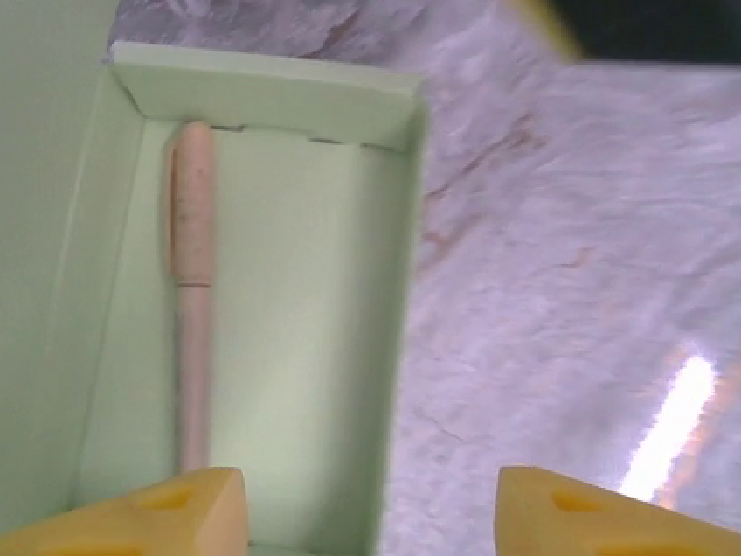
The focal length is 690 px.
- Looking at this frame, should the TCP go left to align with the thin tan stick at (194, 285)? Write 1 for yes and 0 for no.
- 1
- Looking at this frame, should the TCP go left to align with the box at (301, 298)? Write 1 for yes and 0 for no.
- 1
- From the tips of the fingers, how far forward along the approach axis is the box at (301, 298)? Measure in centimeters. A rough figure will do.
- 14 centimeters
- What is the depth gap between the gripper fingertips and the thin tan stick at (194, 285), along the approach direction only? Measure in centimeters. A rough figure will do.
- 14 centimeters
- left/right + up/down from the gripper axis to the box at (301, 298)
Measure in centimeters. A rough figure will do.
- 2 centimeters left, 5 centimeters down
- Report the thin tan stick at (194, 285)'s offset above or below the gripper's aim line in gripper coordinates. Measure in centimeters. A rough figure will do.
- 4 centimeters down
